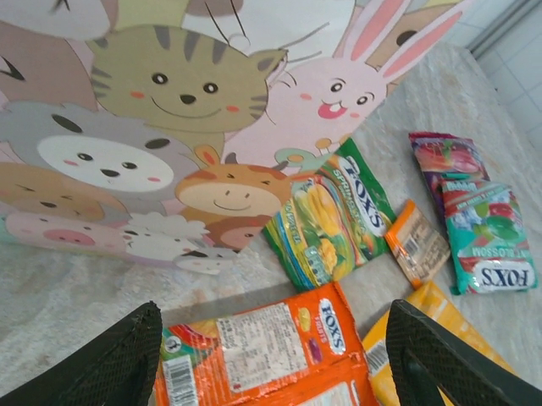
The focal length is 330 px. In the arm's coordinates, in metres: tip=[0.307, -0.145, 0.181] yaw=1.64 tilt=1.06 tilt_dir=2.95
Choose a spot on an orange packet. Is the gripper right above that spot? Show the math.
Orange packet: at (420, 249)
Going straight down, the gripper lands at: (178, 360)
Gap right in the picture: about 0.246 m
Gap up in the picture: about 0.118 m
Picture right, in the arm's axes = (cos(yaw), sin(yaw)) = (cos(1.64), sin(1.64)) = (-0.069, 0.998)
Picture up, in the arm's axes = (-sin(yaw), cos(yaw)) = (-0.998, -0.069)
Move = gap right * picture right + gap up * picture up = 0.246 * (-0.069, 0.998) + 0.118 * (-0.998, -0.069) = (-0.135, 0.237) m
Target = tip + move = (0.307, -0.145) + (-0.135, 0.237) = (0.172, 0.092) m
Length of the move = sqrt((-0.135)^2 + 0.237^2) = 0.273 m
Lined up (within 0.02 m)? 0.273 >= 0.02, so no
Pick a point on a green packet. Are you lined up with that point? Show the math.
Green packet: at (328, 230)
Going straight down, the gripper lands at: (178, 360)
Gap right in the picture: about 0.118 m
Gap up in the picture: about 0.112 m
Picture right, in the arm's axes = (cos(yaw), sin(yaw)) = (cos(1.64), sin(1.64)) = (-0.069, 0.998)
Picture up, in the arm's axes = (-sin(yaw), cos(yaw)) = (-0.998, -0.069)
Move = gap right * picture right + gap up * picture up = 0.118 * (-0.069, 0.998) + 0.112 * (-0.998, -0.069) = (-0.120, 0.110) m
Target = tip + move = (0.307, -0.145) + (-0.120, 0.110) = (0.187, -0.035) m
Length of the move = sqrt((-0.120)^2 + 0.110^2) = 0.163 m
Lined up (within 0.02 m)? 0.163 >= 0.02, so no
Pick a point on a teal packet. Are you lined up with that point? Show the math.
Teal packet: at (492, 257)
Going straight down, the gripper lands at: (178, 360)
Gap right in the picture: about 0.344 m
Gap up in the picture: about 0.118 m
Picture right, in the arm's axes = (cos(yaw), sin(yaw)) = (cos(1.64), sin(1.64)) = (-0.069, 0.998)
Picture up, in the arm's axes = (-sin(yaw), cos(yaw)) = (-0.998, -0.069)
Move = gap right * picture right + gap up * picture up = 0.344 * (-0.069, 0.998) + 0.118 * (-0.998, -0.069) = (-0.141, 0.335) m
Target = tip + move = (0.307, -0.145) + (-0.141, 0.335) = (0.166, 0.190) m
Length of the move = sqrt((-0.141)^2 + 0.335^2) = 0.363 m
Lined up (within 0.02 m)? 0.363 >= 0.02, so no
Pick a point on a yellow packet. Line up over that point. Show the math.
Yellow packet: at (428, 299)
Going straight down, the gripper lands at: (178, 360)
Gap right in the picture: about 0.238 m
Gap up in the picture: about 0.063 m
Picture right, in the arm's axes = (cos(yaw), sin(yaw)) = (cos(1.64), sin(1.64)) = (-0.069, 0.998)
Picture up, in the arm's axes = (-sin(yaw), cos(yaw)) = (-0.998, -0.069)
Move = gap right * picture right + gap up * picture up = 0.238 * (-0.069, 0.998) + 0.063 * (-0.998, -0.069) = (-0.079, 0.233) m
Target = tip + move = (0.307, -0.145) + (-0.079, 0.233) = (0.228, 0.088) m
Length of the move = sqrt((-0.079)^2 + 0.233^2) = 0.246 m
Lined up to begin with (within 0.02 m)? 0.246 >= 0.02, so no
